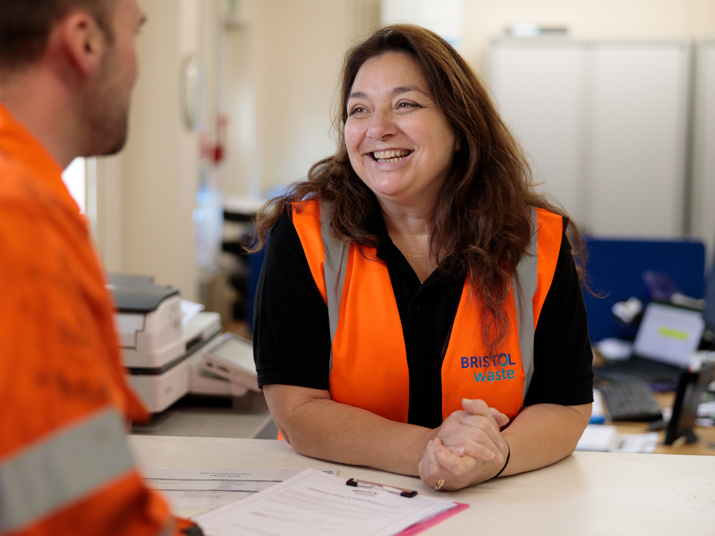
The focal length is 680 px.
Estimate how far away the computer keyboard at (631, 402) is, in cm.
201.8
